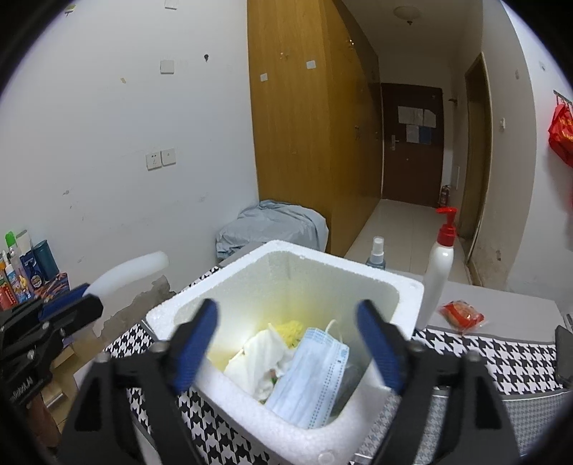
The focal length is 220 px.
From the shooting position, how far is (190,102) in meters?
0.960

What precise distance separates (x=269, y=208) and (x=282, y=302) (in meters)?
1.361

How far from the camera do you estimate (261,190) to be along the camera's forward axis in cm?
166.4

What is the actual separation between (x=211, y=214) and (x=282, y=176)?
56.7 centimetres

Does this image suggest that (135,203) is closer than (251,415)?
No

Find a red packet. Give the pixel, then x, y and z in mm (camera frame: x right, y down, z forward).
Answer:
(461, 314), at (305, 124, 278)

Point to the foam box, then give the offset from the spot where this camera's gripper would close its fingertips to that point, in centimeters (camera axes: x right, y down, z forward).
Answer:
[236, 400], offset (-2.8, 4.7, -3.7)

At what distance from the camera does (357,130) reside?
1.715 metres

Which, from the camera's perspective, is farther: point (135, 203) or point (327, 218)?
point (327, 218)

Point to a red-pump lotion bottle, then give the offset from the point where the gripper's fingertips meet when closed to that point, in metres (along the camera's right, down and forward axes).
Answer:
[438, 272], offset (0.211, 0.004, 0.122)

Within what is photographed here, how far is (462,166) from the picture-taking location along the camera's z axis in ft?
6.587

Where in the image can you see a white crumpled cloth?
(261,361)

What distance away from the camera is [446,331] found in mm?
279

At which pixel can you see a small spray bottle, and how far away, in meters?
(376, 254), 0.331 meters

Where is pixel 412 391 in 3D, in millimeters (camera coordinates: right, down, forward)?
(39, 46, 48)

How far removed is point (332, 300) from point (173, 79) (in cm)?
129.0

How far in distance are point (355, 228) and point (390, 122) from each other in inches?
88.01

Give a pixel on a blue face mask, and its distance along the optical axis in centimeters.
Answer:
[314,371], 14.8 centimeters

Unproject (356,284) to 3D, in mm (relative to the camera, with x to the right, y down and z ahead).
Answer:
(66, 39, 199)

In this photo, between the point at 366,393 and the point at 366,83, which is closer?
the point at 366,393

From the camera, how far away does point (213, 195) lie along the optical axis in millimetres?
1291

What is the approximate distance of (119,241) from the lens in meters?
0.823

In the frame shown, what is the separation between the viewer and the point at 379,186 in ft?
10.668
